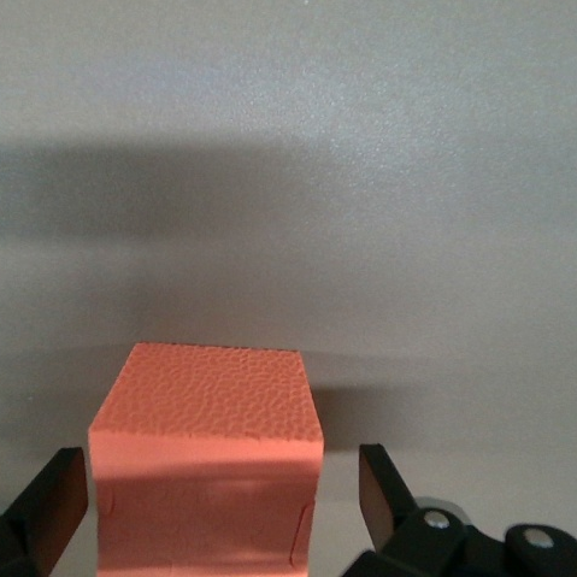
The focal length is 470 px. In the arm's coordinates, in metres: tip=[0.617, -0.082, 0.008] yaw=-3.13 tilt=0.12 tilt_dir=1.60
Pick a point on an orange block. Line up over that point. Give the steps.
Orange block: pixel (206, 470)
Spot straight below the gripper: (224, 459)
Gap right in the picture ≈ -0.002 m
Gap up in the picture ≈ 0.023 m, ignoring height (the point only appears below the landing spot because of the viewpoint)
Picture right, in the arm's axes = (cos(yaw), sin(yaw)) = (cos(-3.13), sin(-3.13)) = (-1.000, -0.012)
Picture up, in the arm's axes = (-sin(yaw), cos(yaw)) = (0.012, -1.000)
Move = gap right × picture right + gap up × picture up = -0.002 × (-1.000, -0.012) + 0.023 × (0.012, -1.000) = (0.002, -0.023) m
Target = tip + move = (0.617, -0.082) + (0.002, -0.023) = (0.619, -0.105) m
Distance to move = √(0.002² + (-0.023)²) = 0.023 m
Already lined up (within 0.02 m)? 0.023 ≥ 0.02, so no
